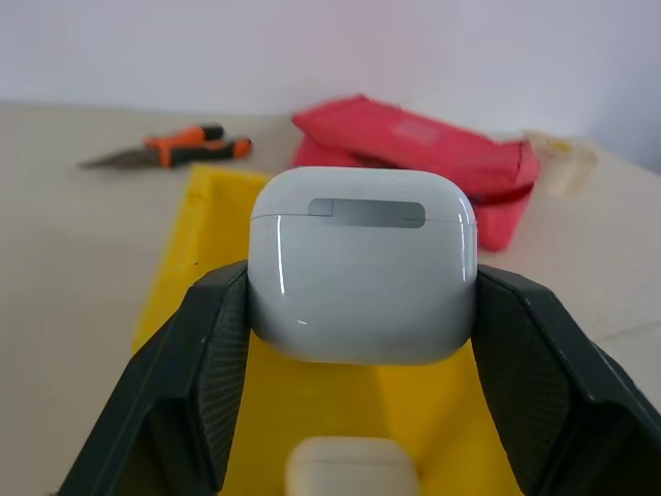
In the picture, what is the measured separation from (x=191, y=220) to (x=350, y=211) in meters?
0.118

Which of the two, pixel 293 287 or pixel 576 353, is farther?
pixel 293 287

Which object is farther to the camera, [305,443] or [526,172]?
[526,172]

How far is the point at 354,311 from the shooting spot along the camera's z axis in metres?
0.086

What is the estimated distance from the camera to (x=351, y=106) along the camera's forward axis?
1.732 ft

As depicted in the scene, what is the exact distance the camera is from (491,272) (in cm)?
9.0

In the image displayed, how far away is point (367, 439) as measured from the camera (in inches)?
6.41

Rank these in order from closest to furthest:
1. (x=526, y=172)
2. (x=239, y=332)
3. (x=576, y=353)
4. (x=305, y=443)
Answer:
(x=576, y=353) < (x=239, y=332) < (x=305, y=443) < (x=526, y=172)

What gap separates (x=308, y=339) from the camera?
8.7 centimetres

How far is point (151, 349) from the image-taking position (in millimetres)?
65

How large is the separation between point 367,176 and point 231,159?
36.8 centimetres

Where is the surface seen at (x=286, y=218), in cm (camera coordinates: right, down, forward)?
(-0.9, -0.7, 8.8)

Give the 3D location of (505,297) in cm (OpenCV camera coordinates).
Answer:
(3.4, 0.9, 7.9)

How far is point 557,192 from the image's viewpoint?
1.752 ft

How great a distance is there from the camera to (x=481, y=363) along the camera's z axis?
0.284ft

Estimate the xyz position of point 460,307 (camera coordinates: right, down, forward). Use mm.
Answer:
(28, 12, 87)

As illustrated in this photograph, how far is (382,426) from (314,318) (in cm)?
12.5

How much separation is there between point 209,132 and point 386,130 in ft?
0.651

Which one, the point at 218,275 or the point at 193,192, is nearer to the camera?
the point at 218,275

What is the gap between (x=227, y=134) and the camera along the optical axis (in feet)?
1.619

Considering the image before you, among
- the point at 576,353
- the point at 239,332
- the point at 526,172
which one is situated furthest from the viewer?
the point at 526,172
